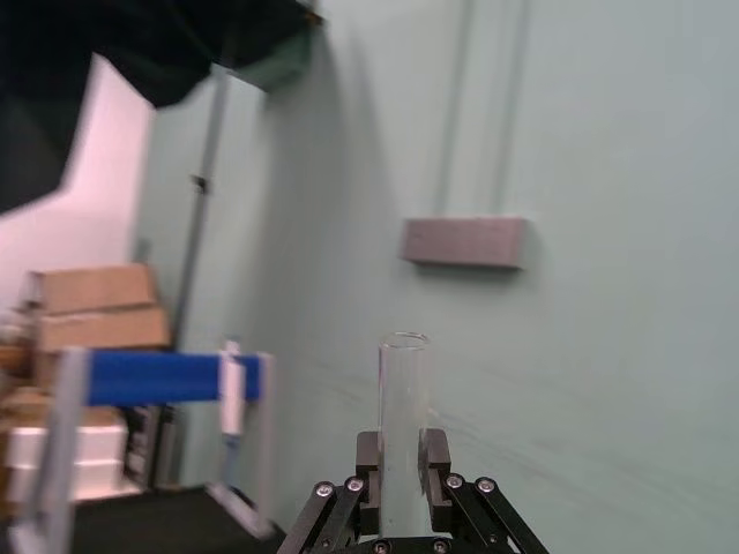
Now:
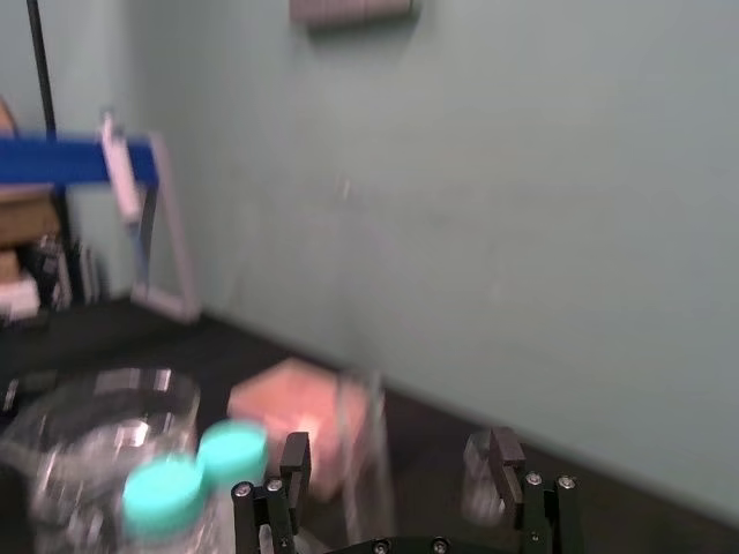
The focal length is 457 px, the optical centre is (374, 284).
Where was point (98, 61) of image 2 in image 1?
[232, 246]
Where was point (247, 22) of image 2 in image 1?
[363, 243]
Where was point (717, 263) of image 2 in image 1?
out of view
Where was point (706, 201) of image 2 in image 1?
out of view
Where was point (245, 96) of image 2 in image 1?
[349, 302]
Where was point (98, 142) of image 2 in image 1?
[217, 361]
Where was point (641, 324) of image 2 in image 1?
out of view
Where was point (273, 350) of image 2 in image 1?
out of view
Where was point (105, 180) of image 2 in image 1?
[216, 396]
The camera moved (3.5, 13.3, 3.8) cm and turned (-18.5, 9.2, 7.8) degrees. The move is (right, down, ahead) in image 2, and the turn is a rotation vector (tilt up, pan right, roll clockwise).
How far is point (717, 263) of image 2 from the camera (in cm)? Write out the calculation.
In image 1: out of view, so can't triangulate
Estimated depth ≈ 57.0 cm
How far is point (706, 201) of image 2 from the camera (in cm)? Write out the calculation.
In image 1: out of view, so can't triangulate
Estimated depth ≈ 56.4 cm
